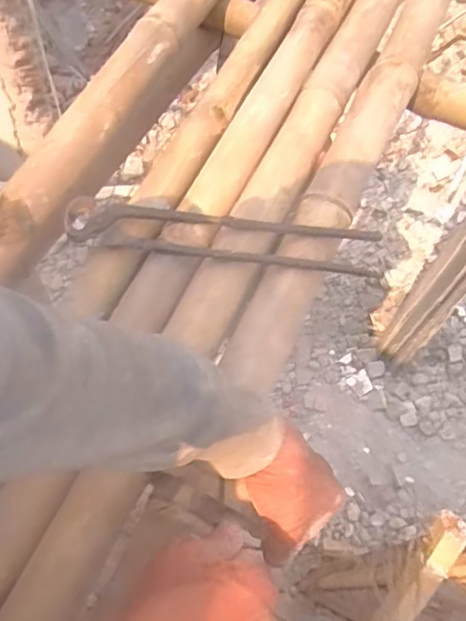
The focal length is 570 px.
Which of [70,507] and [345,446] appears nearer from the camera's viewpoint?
[70,507]

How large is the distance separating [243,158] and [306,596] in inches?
78.87

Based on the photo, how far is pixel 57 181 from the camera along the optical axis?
57.4 cm

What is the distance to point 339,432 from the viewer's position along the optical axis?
97.32 inches

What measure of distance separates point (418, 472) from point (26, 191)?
2216 millimetres

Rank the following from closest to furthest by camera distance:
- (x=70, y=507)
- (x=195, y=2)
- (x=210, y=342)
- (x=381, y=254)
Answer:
(x=70, y=507) < (x=210, y=342) < (x=195, y=2) < (x=381, y=254)

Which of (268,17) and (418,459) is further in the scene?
(418,459)

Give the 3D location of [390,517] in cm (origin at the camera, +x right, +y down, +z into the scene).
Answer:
(62.6, 82.7, 231.9)

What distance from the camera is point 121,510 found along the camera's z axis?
18.04 inches

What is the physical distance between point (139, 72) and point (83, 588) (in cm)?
53.1

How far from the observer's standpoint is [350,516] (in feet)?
7.657

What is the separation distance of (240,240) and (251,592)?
32.3cm

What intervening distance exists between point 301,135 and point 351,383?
6.746 ft

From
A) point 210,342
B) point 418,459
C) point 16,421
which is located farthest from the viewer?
point 418,459

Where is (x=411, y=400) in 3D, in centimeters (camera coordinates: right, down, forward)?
(77.3, 39.2, 251.2)

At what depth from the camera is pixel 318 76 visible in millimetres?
671

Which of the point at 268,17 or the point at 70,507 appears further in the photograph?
the point at 268,17

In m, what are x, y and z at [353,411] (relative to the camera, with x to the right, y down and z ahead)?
(0.525, 0.437, 2.511)

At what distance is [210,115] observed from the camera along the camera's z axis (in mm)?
636

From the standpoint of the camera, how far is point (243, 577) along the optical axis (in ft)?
1.204

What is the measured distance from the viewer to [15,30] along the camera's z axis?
189.3 centimetres

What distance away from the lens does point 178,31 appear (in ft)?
2.197

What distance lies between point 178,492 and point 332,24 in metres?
0.573
